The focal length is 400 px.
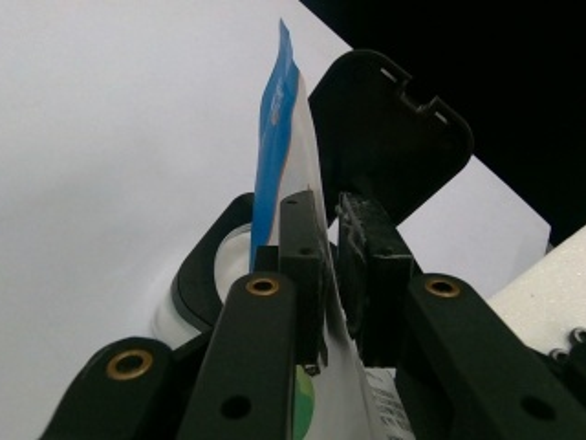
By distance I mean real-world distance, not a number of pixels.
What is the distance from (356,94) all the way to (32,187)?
197 millimetres

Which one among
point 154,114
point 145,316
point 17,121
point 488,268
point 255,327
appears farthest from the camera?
point 488,268

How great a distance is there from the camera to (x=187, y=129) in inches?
11.98

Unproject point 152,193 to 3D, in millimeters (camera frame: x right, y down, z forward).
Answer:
(-95, -18, 267)

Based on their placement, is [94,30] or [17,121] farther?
[94,30]

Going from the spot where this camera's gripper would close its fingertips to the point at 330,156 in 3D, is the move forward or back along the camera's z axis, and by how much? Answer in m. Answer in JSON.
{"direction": "forward", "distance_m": 0.083}

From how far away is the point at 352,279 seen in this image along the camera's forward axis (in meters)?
0.09

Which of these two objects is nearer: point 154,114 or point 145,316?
point 145,316

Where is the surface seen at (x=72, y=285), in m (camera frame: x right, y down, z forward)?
(-0.124, 0.036, 0.220)

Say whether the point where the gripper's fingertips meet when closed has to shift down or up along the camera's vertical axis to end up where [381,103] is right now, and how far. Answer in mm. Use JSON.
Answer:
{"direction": "up", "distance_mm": 53}

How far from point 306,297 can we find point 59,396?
178 mm

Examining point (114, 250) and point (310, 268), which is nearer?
point (310, 268)

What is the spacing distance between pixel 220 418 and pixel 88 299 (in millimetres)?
203

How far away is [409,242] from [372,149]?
7.25 inches

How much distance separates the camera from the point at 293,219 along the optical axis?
0.10 m

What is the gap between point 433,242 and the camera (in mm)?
363

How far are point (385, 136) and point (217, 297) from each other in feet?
0.34

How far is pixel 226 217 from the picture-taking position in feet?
0.62

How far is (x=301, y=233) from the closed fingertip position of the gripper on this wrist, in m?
0.02

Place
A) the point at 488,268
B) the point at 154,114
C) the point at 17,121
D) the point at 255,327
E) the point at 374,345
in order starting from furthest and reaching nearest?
1. the point at 488,268
2. the point at 154,114
3. the point at 17,121
4. the point at 374,345
5. the point at 255,327

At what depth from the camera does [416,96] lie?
0.17 m

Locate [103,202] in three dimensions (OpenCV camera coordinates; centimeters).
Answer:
(-12.0, -1.1, 24.9)

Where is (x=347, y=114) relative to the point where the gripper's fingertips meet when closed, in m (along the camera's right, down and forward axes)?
(0.016, -0.050, 0.069)

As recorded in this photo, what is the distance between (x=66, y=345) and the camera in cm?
20.5

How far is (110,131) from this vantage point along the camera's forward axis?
0.28m

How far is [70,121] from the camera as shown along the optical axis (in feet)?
0.87
